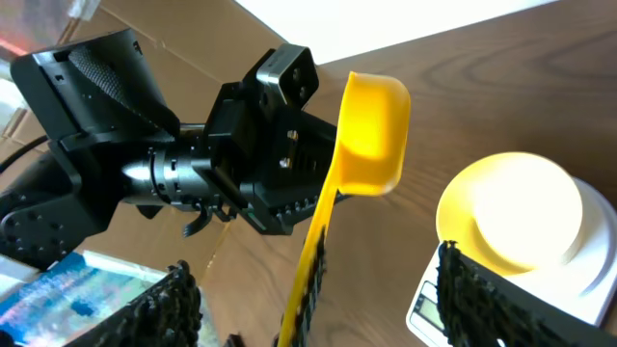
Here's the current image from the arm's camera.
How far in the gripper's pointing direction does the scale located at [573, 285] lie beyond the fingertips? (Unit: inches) ~4.8 inches
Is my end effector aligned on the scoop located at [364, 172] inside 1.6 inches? yes
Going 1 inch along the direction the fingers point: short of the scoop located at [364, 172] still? yes
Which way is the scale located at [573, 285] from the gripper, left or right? right
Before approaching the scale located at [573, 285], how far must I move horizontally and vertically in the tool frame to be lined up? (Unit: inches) right: 8.6 inches and down: 4.7 inches
